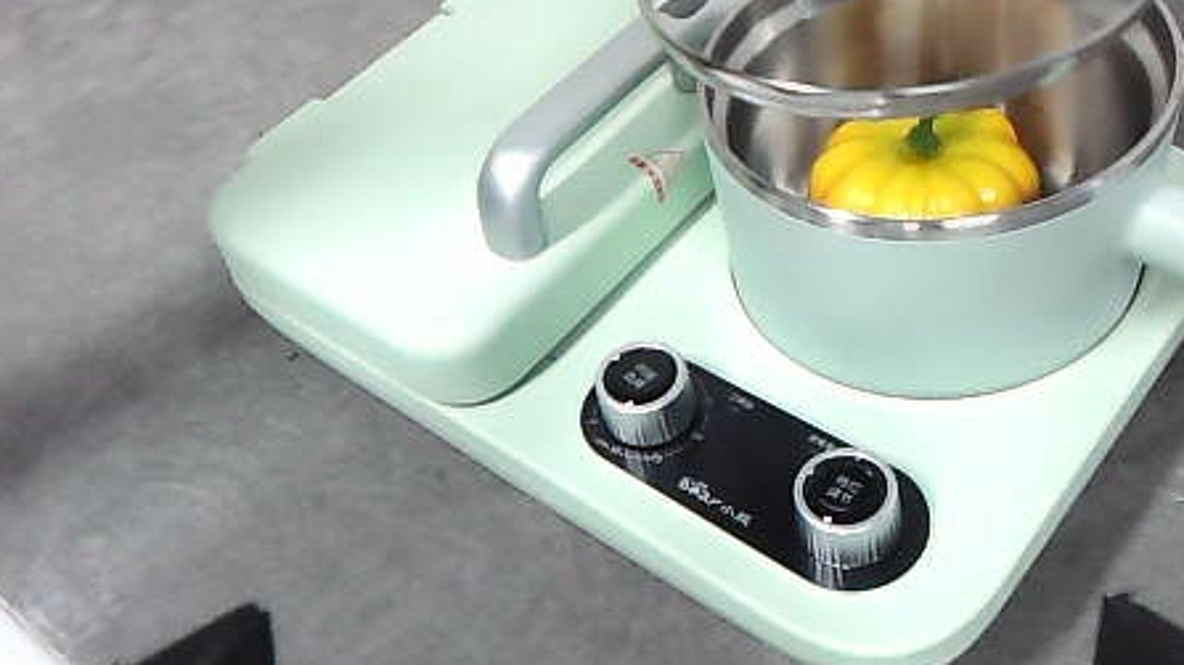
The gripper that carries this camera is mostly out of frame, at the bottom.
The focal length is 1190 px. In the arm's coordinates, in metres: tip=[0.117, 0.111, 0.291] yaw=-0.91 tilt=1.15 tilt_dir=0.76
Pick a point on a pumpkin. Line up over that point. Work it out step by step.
Pumpkin: pixel (925, 162)
Spot straight below the gripper: below the picture
Offset right in the picture ~ 0.052 m
Offset up in the picture ~ 0.272 m
Picture right, in the arm's axes = (cos(yaw), sin(yaw)) = (cos(-0.91), sin(-0.91)) = (0.614, -0.790)
Picture up, in the arm's axes = (-sin(yaw), cos(yaw)) = (0.790, 0.614)
Move = offset right * picture right + offset up * picture up = 0.052 * (0.614, -0.790) + 0.272 * (0.790, 0.614) = (0.247, 0.126) m
Target = tip + move = (0.117, 0.111) + (0.247, 0.126) = (0.364, 0.237) m
Length of the move = sqrt(0.247**2 + 0.126**2) = 0.277 m
Lined up already (within 0.02 m)? 0.277 >= 0.02, so no
